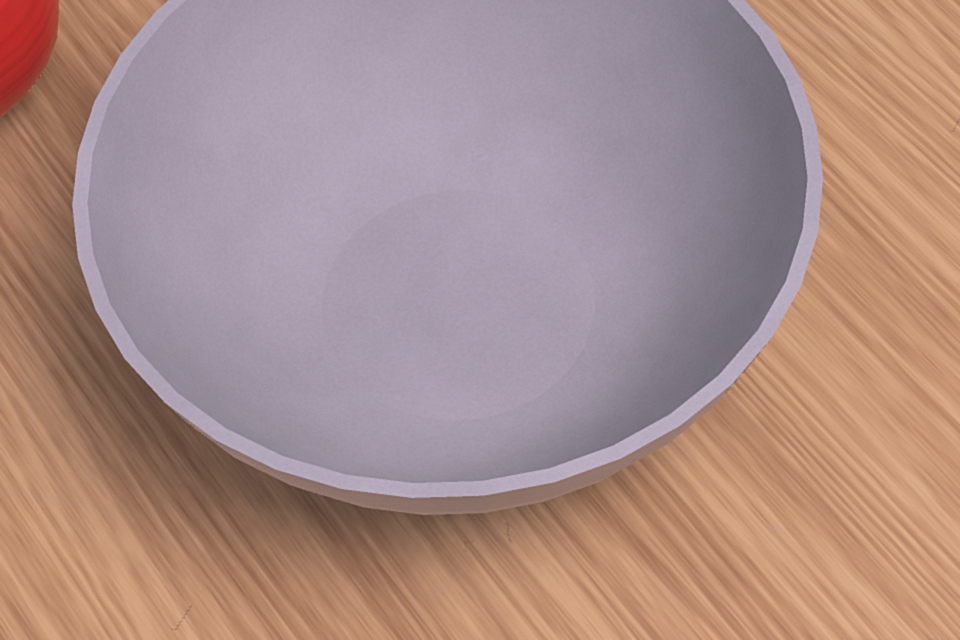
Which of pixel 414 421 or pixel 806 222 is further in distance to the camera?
pixel 414 421

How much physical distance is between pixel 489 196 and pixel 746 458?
85 millimetres

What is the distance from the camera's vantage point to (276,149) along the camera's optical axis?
0.475 m

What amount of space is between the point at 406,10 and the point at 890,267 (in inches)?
4.81

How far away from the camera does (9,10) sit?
468mm

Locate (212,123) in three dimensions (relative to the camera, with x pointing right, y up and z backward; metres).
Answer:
(-0.058, 0.043, -0.465)

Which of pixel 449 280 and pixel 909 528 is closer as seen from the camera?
pixel 909 528

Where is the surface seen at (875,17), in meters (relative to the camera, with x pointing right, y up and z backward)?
(0.095, 0.072, -0.510)

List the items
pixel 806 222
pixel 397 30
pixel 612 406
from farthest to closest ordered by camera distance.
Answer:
1. pixel 397 30
2. pixel 612 406
3. pixel 806 222

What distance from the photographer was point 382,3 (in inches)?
18.77

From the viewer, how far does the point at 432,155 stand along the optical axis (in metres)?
0.486

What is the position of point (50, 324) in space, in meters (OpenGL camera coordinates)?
(-0.095, -0.001, -0.473)

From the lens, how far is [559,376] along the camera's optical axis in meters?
0.456

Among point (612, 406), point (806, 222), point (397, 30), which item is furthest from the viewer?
point (397, 30)

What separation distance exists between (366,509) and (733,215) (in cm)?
9.9

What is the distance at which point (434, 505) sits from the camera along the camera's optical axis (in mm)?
392

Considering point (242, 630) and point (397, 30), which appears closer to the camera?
point (242, 630)

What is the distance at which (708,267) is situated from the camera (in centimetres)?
45.2

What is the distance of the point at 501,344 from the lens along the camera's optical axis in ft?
1.510

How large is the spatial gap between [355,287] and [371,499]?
88 millimetres

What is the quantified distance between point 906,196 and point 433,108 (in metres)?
0.109

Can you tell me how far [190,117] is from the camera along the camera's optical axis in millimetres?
460

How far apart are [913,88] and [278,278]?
0.155 metres
